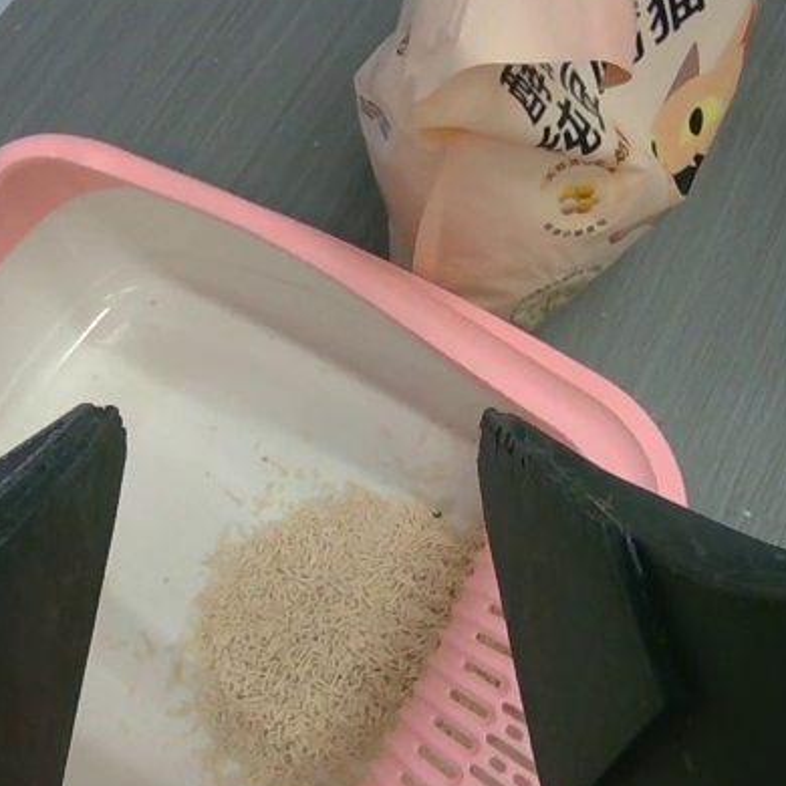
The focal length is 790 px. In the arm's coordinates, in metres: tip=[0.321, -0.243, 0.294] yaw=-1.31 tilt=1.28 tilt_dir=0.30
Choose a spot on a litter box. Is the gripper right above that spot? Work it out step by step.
Litter box: at (97, 277)
Spot straight below the gripper: (385, 577)
Gap right in the image ≈ -0.161 m
Gap up in the image ≈ 0.171 m
Image right, in the arm's axes = (cos(yaw), sin(yaw)) = (cos(-1.31), sin(-1.31)) = (0.258, -0.966)
Image up, in the arm's axes = (-sin(yaw), cos(yaw)) = (0.966, 0.258)
Move = gap right * image right + gap up * image up = -0.161 * (0.258, -0.966) + 0.171 * (0.966, 0.258) = (0.124, 0.200) m
New position = tip + move = (0.321, -0.243) + (0.124, 0.200) = (0.445, -0.043) m
Distance to move = sqrt(0.124^2 + 0.200^2) = 0.235 m
Lined up (within 0.02 m)? 0.235 >= 0.02, so no
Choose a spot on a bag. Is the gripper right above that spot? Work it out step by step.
Bag: at (549, 89)
Spot straight below the gripper: (385, 577)
Gap right in the image ≈ 0.075 m
Gap up in the image ≈ 0.145 m
Image right, in the arm's axes = (cos(yaw), sin(yaw)) = (cos(-1.31), sin(-1.31)) = (0.258, -0.966)
Image up, in the arm's axes = (-sin(yaw), cos(yaw)) = (0.966, 0.258)
Move = gap right * image right + gap up * image up = 0.075 * (0.258, -0.966) + 0.145 * (0.966, 0.258) = (0.159, -0.035) m
New position = tip + move = (0.321, -0.243) + (0.159, -0.035) = (0.480, -0.278) m
Distance to move = sqrt(0.159^2 + (-0.035)^2) = 0.163 m
Lined up (within 0.02 m)? 0.163 >= 0.02, so no
